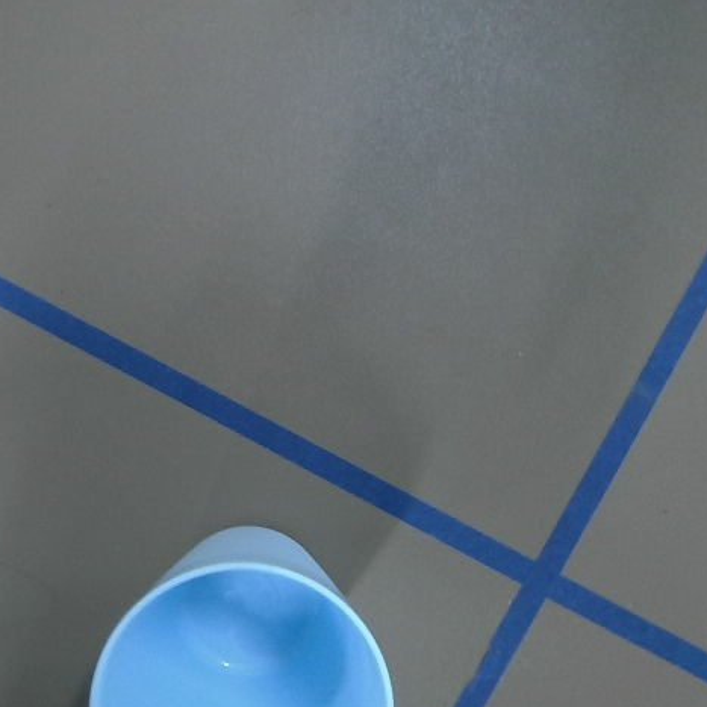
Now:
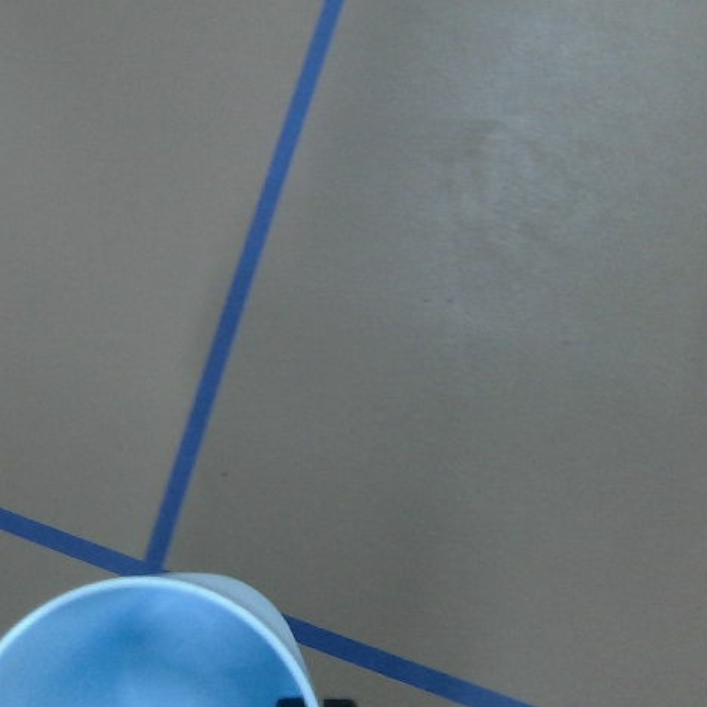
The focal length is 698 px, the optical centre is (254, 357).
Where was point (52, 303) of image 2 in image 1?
out of view
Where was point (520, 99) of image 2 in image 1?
out of view
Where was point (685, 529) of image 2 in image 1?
[213, 98]
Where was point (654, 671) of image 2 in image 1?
[139, 252]
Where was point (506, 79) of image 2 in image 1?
out of view
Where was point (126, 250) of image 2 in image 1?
out of view
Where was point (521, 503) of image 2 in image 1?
[36, 37]
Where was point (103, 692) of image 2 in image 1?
out of view
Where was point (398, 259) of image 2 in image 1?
out of view
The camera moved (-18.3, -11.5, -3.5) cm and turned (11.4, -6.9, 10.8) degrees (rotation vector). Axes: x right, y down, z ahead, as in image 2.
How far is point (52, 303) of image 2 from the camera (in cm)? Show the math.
In image 1: out of view, so can't triangulate
Depth by eye ≈ 36.6 cm
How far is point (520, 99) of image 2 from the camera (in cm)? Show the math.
In image 1: out of view, so can't triangulate
Depth by eye ≈ 34.5 cm
